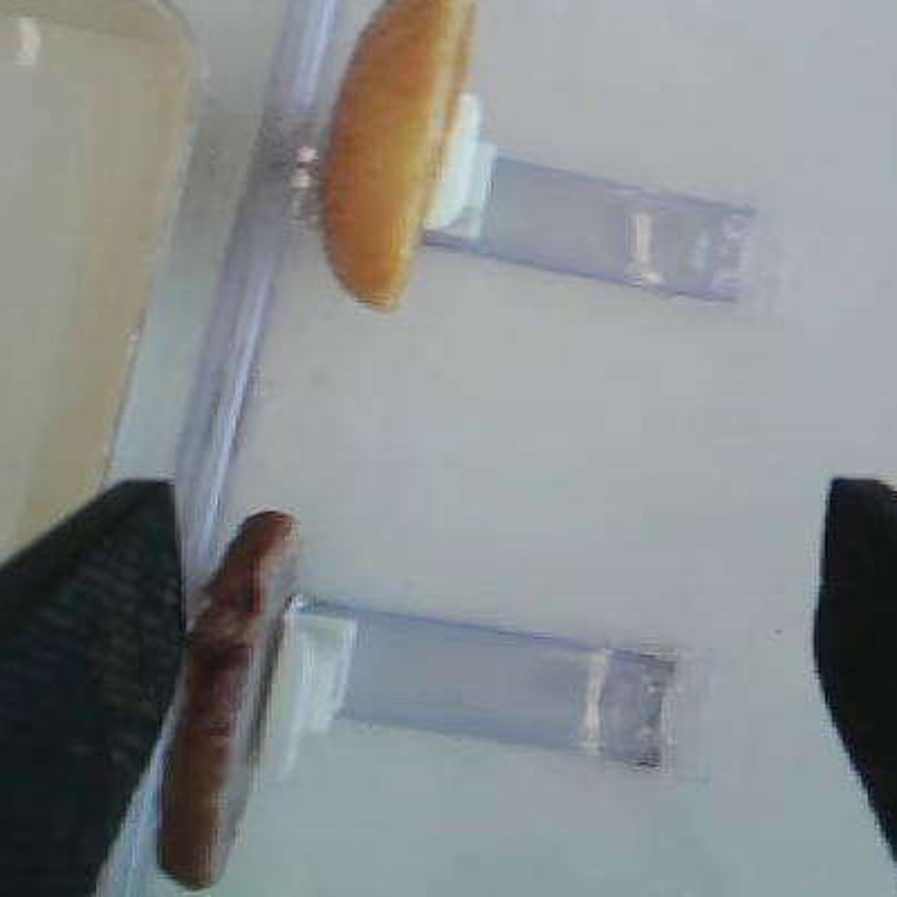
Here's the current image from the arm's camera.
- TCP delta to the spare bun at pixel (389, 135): left by 26 mm, then up by 14 mm, then forward by 157 mm
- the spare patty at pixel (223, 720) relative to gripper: left by 63 mm, then down by 107 mm, then forward by 95 mm
